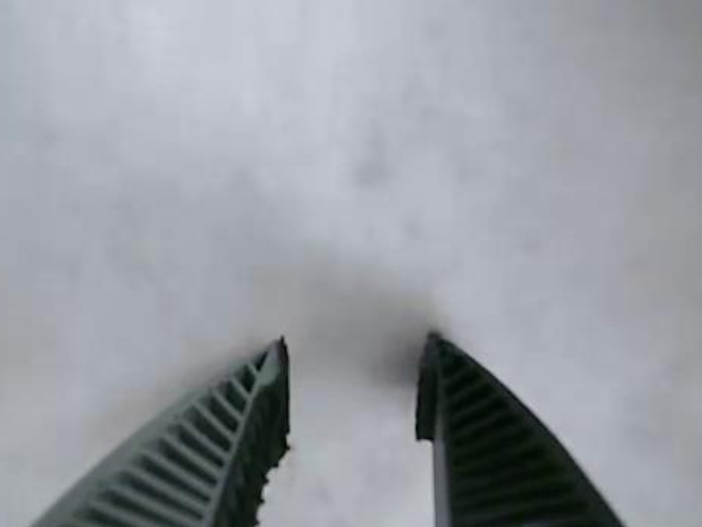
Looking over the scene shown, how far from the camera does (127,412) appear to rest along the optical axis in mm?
153

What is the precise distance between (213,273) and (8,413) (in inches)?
2.31

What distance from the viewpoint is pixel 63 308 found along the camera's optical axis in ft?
0.480

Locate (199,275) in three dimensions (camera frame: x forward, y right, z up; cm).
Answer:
(14.3, -3.1, -0.2)

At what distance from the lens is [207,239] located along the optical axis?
0.140 m

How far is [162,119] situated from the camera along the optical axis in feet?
0.435

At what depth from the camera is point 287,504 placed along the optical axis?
15.9cm

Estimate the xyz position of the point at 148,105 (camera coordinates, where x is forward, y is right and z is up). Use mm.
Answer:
(132, -39, 30)

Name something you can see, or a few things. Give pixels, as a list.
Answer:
- table (296, 56)

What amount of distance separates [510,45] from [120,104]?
74mm

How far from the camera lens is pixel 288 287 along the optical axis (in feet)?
0.470

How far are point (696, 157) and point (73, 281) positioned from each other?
0.407 ft

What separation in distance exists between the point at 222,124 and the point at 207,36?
0.016 metres

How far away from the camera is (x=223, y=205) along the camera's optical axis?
0.454 feet

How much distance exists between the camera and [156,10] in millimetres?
127
